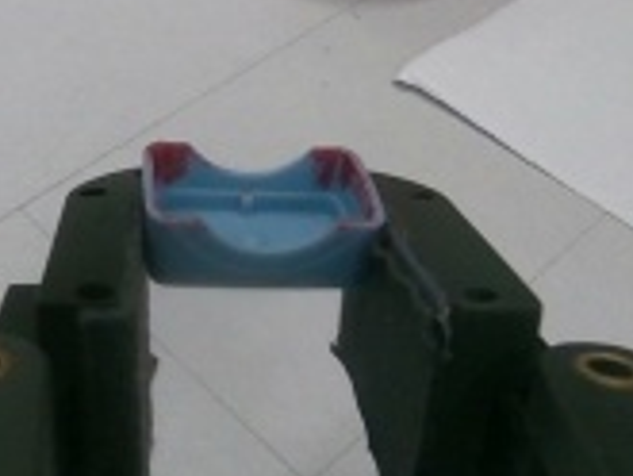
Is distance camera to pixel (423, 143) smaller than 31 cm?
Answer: Yep
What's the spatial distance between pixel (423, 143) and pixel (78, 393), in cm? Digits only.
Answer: 15.1
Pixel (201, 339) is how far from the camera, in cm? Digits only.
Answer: 16.8
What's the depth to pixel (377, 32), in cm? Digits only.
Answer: 23.8
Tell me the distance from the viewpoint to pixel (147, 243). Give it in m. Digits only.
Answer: 0.082
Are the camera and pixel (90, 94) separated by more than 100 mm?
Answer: Yep
